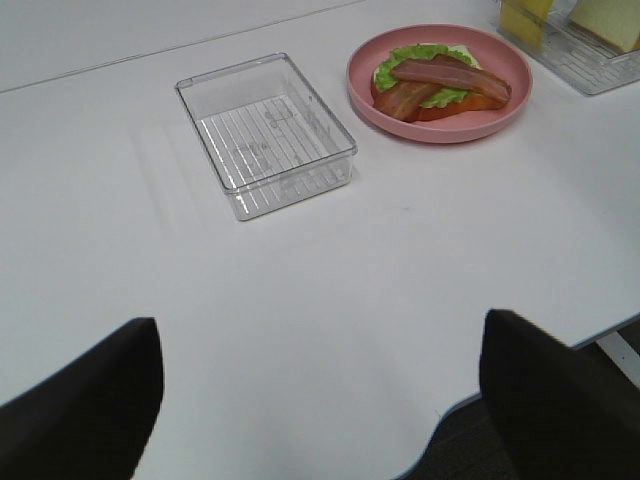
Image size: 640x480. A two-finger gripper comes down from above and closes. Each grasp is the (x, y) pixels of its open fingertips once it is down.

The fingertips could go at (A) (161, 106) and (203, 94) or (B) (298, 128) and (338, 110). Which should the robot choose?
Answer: B

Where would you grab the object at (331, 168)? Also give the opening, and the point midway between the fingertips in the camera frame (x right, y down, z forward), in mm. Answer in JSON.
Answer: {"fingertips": [[298, 122], [335, 111]], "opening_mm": 44, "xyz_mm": [-1, -110, 536]}

